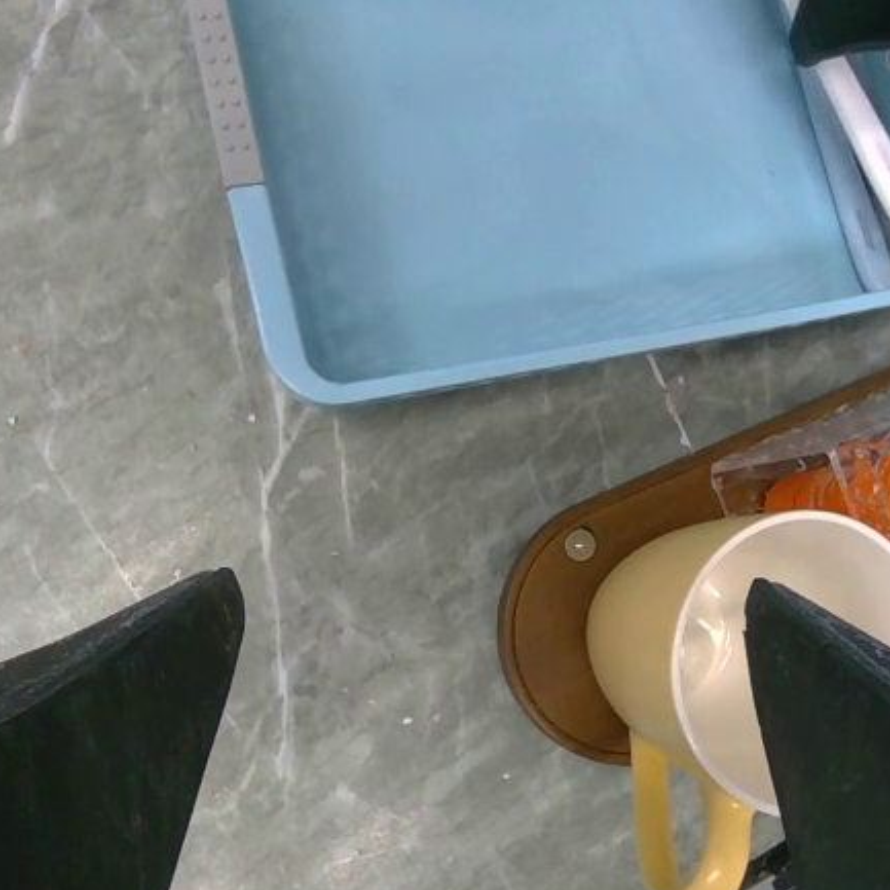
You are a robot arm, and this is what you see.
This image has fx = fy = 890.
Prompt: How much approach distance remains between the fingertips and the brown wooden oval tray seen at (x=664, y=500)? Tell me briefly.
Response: Approximately 130 mm.

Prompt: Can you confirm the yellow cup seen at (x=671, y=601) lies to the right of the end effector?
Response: yes

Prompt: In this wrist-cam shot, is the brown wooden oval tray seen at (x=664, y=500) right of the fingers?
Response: yes

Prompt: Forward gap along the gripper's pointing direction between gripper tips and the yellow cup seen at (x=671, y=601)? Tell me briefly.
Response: It's 46 mm.

